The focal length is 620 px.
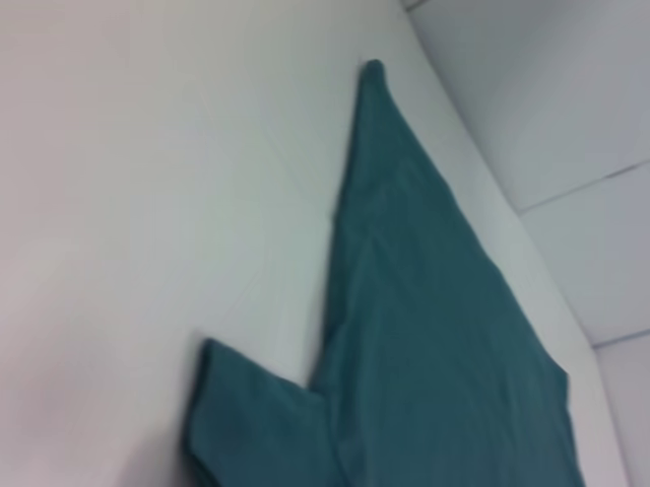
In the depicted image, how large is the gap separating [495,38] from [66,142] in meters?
0.763

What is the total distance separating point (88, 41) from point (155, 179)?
2.64 inches

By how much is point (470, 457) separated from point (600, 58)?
0.651 meters

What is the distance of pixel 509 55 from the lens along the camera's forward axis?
2.903 ft

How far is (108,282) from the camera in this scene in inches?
9.24

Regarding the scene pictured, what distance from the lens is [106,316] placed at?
0.228 metres

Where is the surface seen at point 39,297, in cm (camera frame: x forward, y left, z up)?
(20.8, 9.3, -1.7)

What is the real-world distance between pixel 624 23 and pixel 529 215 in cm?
32.6

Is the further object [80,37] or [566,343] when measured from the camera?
[566,343]

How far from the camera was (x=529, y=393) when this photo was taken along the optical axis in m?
0.690

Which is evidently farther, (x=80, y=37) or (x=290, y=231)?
(x=290, y=231)

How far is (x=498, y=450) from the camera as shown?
529 mm

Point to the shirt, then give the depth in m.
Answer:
(437,334), 0.510 m

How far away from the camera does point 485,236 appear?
0.808 m

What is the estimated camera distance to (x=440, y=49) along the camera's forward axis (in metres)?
0.892

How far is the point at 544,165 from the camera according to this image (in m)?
0.988

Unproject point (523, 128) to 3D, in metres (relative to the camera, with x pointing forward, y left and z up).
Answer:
(0.951, -0.314, 0.183)

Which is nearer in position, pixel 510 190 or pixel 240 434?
pixel 240 434
